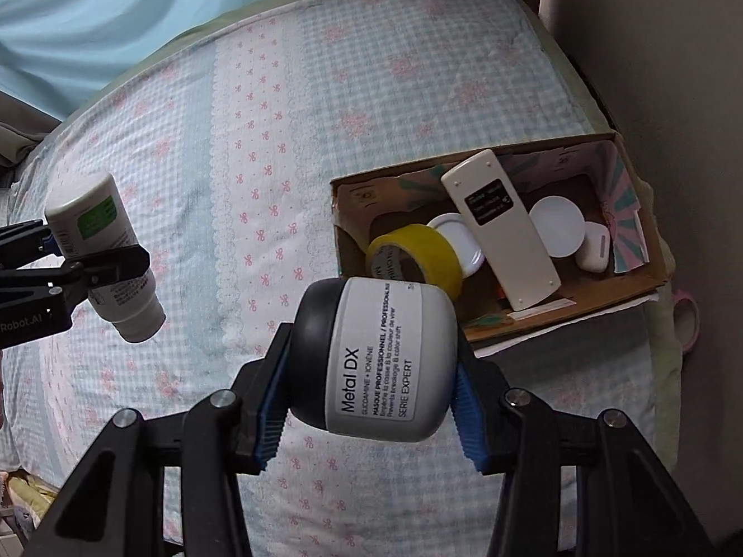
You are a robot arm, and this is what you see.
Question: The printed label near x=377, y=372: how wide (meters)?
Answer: around 0.021 m

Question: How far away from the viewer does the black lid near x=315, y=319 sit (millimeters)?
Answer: around 92 mm

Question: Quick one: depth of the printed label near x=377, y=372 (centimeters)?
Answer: around 8.6 cm

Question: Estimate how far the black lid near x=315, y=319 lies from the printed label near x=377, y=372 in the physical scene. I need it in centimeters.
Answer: around 2.2 cm

